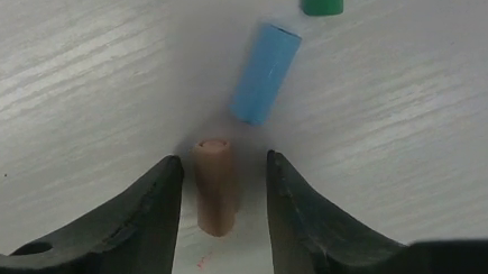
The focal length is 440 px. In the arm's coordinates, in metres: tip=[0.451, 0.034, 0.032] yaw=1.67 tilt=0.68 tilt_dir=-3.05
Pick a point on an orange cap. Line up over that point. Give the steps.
Orange cap: pixel (215, 186)
Where the gripper would land: (223, 164)
Gap right in the image ≈ -0.003 m
Gap up in the image ≈ -0.006 m
Image right, in the arm's axes = (cos(yaw), sin(yaw)) = (cos(1.67), sin(1.67)) = (-0.099, 0.995)
Image up, in the arm's axes = (-sin(yaw), cos(yaw)) = (-0.995, -0.099)
Move = gap right × image right + gap up × image up = -0.003 × (-0.099, 0.995) + (-0.006) × (-0.995, -0.099) = (0.006, -0.002) m
Goal = tip + move = (0.451, 0.034) + (0.006, -0.002) = (0.457, 0.032) m
Length of the move = √(0.006² + (-0.002)²) = 0.006 m
Lined up before moving (within 0.02 m)? 0.006 < 0.02, so yes
